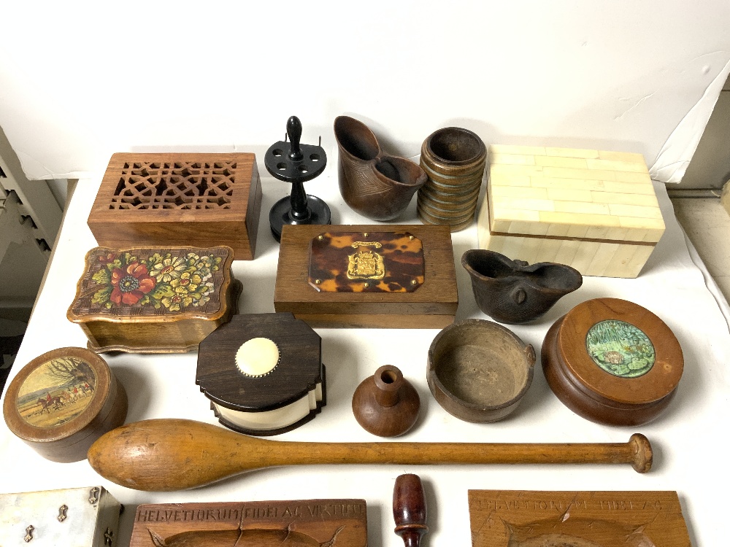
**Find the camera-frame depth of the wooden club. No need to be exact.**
Roughly 79 centimetres.

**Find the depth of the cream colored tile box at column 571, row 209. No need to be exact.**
Roughly 91 centimetres.

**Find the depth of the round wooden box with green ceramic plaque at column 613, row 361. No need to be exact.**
Roughly 83 centimetres.

